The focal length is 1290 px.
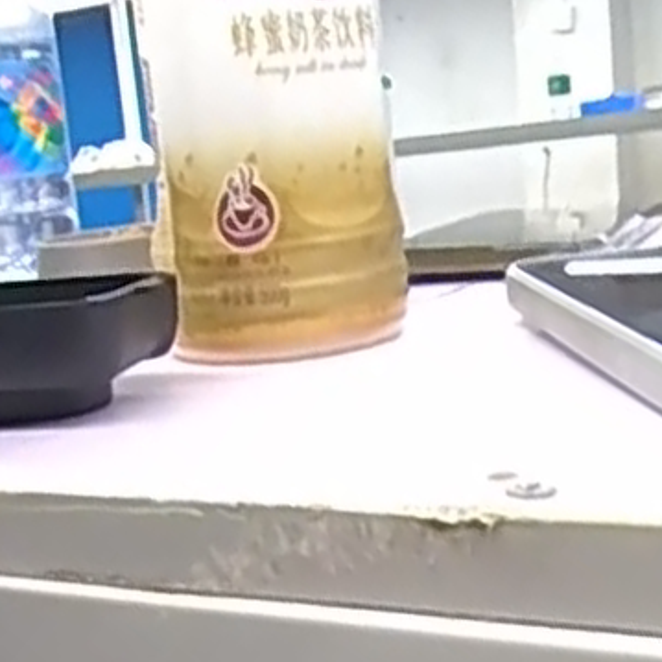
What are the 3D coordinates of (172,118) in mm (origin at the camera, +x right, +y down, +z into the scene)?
(-39, -52, 315)

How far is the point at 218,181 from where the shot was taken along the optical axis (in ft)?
1.031

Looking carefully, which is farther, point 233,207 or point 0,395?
point 233,207

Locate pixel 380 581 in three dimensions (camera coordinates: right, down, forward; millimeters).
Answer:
(8, 38, 198)

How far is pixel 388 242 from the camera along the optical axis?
330 millimetres

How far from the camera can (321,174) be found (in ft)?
1.034

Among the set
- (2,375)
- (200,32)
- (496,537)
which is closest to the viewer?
(496,537)

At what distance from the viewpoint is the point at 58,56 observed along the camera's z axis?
624 mm

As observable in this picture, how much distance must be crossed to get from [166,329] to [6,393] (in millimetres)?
41

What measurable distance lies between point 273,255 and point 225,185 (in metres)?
0.021

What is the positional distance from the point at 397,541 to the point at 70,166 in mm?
466

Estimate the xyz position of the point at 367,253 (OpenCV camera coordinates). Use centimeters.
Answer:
(0.9, -1.9, 32.3)

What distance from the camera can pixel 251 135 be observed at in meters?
0.309

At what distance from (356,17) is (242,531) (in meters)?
0.158

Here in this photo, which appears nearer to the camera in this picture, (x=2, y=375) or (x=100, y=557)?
(x=100, y=557)

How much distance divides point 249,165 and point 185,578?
4.99 inches

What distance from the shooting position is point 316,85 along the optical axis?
0.314 m

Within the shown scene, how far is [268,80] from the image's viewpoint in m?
0.309

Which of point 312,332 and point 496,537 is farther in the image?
point 312,332

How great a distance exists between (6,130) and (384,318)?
1.061 feet

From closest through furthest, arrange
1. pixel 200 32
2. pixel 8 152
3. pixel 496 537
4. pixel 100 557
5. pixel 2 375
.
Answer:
pixel 496 537 → pixel 100 557 → pixel 2 375 → pixel 200 32 → pixel 8 152

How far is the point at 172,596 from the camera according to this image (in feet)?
0.701

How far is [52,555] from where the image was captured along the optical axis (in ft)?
0.735
